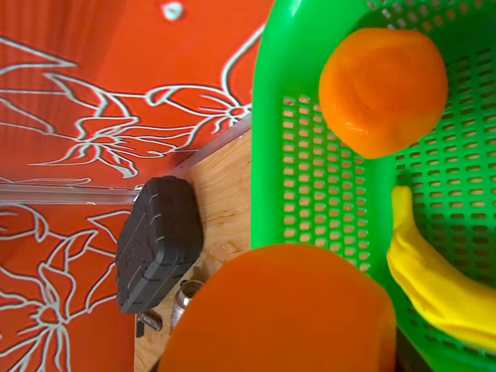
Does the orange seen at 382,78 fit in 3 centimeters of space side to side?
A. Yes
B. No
B.
